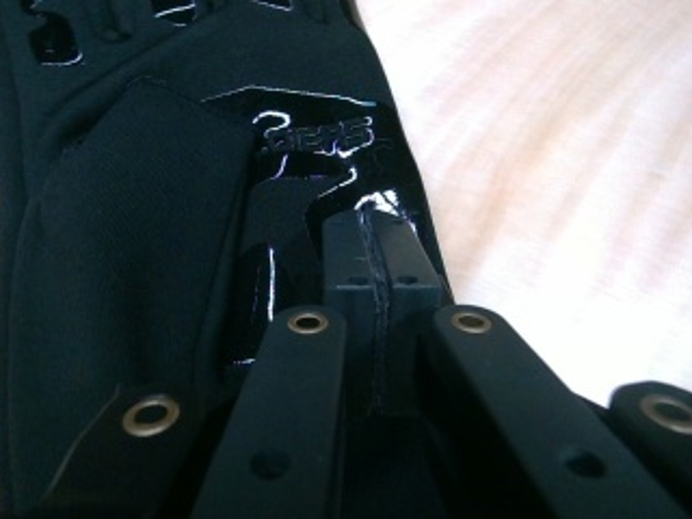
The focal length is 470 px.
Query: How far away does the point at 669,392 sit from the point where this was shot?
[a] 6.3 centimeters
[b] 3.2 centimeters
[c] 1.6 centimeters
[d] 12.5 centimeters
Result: a
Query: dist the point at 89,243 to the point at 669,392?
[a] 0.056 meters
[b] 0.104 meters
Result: b
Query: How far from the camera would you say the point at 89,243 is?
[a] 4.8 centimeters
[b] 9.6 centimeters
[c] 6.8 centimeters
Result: b
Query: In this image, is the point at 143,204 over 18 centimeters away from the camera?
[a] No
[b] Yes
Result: a
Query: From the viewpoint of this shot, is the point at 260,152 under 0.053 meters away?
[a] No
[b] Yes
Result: a
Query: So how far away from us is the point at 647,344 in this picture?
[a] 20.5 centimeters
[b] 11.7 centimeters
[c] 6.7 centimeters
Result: b
